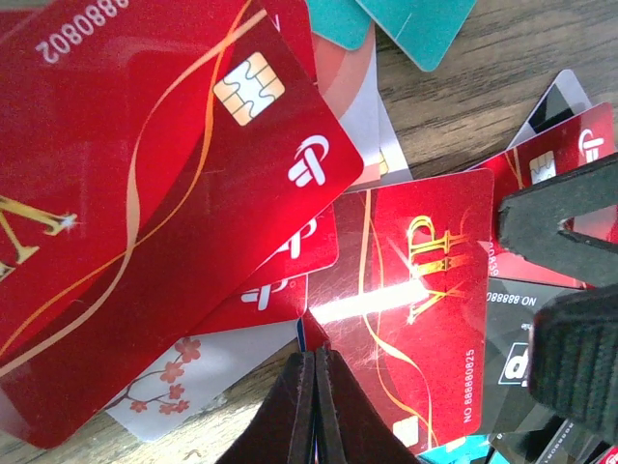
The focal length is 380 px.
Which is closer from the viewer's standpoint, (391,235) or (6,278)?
(6,278)

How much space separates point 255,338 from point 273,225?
0.028 meters

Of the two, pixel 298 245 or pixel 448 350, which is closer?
pixel 298 245

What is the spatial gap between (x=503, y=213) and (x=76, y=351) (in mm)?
102

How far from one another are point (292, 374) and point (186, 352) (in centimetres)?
2.4

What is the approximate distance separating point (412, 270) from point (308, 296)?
28 mm

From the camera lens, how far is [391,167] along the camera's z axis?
8.9 cm

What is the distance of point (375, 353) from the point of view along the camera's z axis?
0.098 m

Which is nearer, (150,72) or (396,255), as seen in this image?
(150,72)

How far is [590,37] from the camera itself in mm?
102

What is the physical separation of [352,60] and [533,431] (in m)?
0.142

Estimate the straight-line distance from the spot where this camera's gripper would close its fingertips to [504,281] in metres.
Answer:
0.059

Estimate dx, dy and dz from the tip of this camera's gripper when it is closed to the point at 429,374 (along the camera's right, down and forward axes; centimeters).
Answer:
(3.2, 0.5, 1.1)

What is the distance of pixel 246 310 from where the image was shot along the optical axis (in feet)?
0.267

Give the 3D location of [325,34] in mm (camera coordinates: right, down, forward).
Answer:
(3, -39, 73)

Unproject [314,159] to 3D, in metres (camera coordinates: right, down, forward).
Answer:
(0.000, -0.015, 0.075)

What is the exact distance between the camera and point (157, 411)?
0.083 metres

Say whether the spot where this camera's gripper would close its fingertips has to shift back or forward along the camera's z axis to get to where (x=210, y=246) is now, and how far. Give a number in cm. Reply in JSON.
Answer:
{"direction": "back", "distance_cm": 2.2}

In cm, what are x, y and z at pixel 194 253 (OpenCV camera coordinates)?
(-2.3, 0.4, 7.2)

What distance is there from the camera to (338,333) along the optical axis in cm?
9.3

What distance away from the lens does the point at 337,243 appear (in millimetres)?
84

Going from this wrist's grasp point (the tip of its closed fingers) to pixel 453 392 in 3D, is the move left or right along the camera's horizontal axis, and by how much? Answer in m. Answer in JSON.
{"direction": "right", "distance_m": 0.041}

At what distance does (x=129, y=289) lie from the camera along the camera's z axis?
7.0cm

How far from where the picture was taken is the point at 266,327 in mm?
87

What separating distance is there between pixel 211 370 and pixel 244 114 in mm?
56
